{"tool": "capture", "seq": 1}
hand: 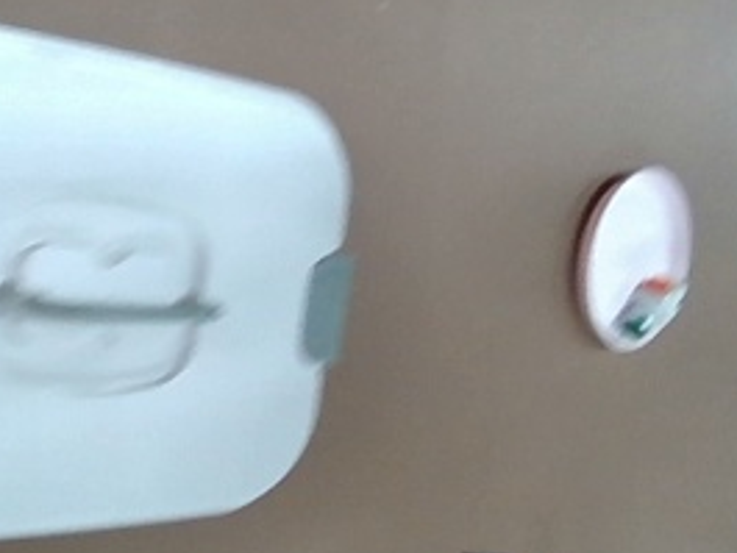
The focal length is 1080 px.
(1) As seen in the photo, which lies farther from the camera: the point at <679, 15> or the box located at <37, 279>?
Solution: the point at <679, 15>
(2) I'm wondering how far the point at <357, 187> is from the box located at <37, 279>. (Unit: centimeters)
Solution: ~39.2 cm
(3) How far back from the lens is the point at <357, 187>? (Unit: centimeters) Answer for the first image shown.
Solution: ~84.7 cm
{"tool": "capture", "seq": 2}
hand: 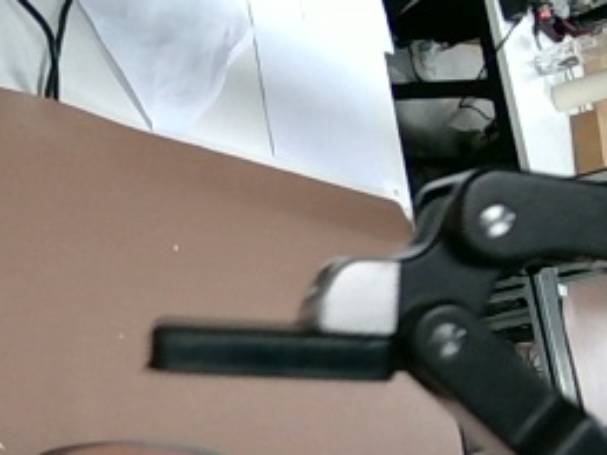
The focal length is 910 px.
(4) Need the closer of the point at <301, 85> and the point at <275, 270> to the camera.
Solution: the point at <275, 270>
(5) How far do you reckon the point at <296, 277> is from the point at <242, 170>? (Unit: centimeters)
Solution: ~13.8 cm
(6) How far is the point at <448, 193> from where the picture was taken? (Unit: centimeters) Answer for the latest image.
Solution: ~16.9 cm
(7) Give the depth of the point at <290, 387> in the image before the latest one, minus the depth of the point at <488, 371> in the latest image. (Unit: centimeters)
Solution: 46.3 cm
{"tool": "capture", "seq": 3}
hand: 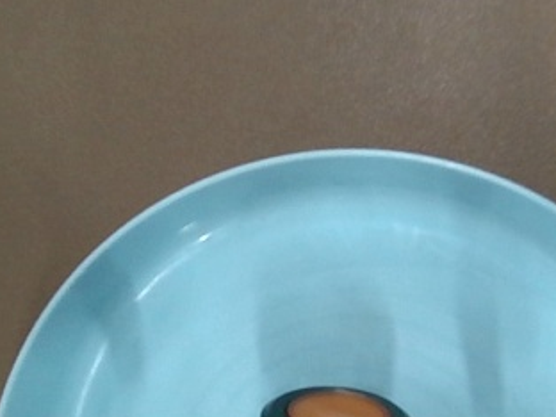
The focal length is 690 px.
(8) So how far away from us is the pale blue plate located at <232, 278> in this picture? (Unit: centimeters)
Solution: ~18.0 cm
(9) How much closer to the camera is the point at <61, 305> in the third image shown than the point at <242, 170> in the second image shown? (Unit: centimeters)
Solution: 78.9 cm
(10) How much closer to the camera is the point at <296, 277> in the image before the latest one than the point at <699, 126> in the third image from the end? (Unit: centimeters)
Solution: 18.8 cm
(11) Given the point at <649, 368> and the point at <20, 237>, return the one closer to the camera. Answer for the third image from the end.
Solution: the point at <20, 237>
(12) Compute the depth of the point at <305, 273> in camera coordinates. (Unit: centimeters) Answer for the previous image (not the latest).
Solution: ~103.3 cm
